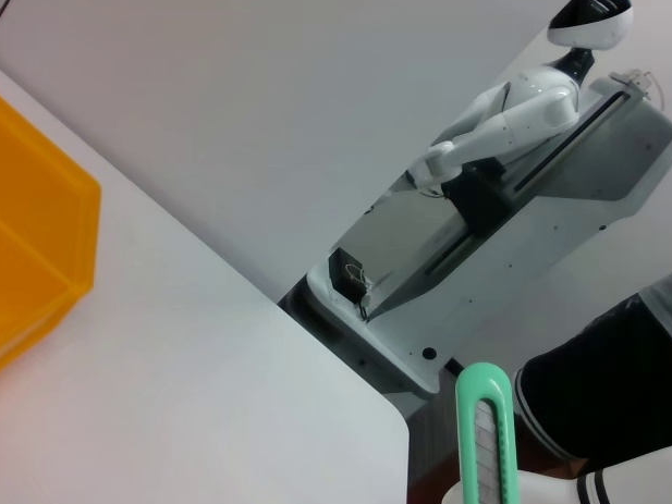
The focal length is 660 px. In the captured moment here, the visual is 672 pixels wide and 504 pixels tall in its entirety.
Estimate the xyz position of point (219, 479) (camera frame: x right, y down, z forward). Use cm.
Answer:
(-8.3, 16.3, 47.6)

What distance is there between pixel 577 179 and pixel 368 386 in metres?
1.314

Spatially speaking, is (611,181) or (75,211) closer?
(75,211)

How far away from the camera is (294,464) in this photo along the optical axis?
1.793 feet

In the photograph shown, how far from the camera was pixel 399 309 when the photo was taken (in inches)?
80.43

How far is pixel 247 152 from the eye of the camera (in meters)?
0.684

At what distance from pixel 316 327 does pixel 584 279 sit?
1.168 metres

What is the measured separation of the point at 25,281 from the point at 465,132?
1725 mm

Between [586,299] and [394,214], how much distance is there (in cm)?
87.5

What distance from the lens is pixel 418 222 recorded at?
229.0 cm

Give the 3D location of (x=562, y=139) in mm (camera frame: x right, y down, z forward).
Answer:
(626, -311, 1856)

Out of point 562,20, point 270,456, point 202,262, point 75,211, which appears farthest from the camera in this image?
point 562,20

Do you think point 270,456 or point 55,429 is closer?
point 55,429

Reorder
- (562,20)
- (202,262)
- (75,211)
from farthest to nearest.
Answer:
1. (562,20)
2. (202,262)
3. (75,211)

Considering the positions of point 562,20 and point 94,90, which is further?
point 562,20

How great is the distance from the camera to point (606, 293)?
2.570 meters

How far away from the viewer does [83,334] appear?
0.485m

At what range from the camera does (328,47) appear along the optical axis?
2.096ft

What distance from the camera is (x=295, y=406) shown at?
23.85 inches

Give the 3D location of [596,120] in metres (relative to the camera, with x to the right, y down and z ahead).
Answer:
(0.701, -0.356, 1.811)

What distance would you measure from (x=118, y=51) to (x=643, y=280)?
2.340 metres

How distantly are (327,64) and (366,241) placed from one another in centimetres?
173.9

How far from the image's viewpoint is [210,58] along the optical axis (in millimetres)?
655
